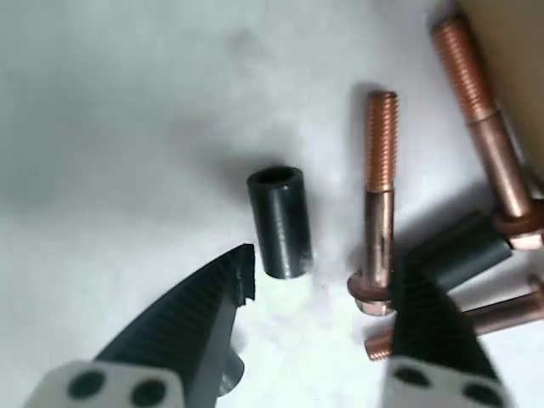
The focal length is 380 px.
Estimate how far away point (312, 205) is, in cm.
13.0
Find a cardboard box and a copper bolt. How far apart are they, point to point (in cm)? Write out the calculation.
Cardboard box: pixel (519, 51), depth ≈ 9.7 cm
Copper bolt: pixel (380, 195), depth ≈ 12.0 cm
Gap across the image ≈ 4.7 cm
Depth gap = 12.0 − 9.7 = 2.3 cm
Distance = √(gap across the image² + depth gap²) = √(4.7² + 2.3²) = 5.2 cm
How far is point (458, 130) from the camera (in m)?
0.12
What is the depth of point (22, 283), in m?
0.15
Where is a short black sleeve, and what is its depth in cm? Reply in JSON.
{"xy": [279, 223], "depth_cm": 11.9}
